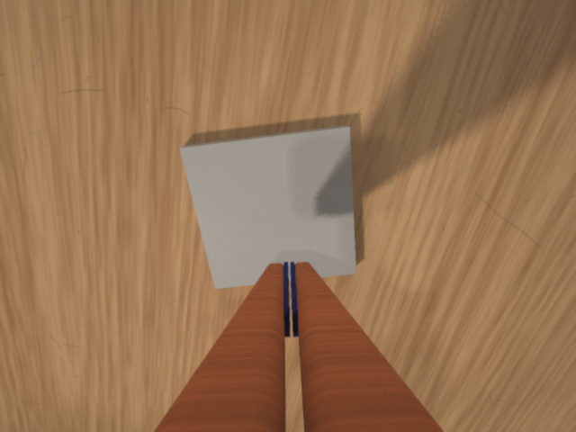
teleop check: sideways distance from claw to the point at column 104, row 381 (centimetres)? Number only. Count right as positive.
-9.8
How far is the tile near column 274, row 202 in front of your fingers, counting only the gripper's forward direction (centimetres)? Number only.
2.0
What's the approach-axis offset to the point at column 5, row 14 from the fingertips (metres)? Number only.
0.023
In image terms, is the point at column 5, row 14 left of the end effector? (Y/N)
Y
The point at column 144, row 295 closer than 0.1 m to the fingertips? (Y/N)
Y
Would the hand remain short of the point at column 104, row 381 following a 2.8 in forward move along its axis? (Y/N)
N
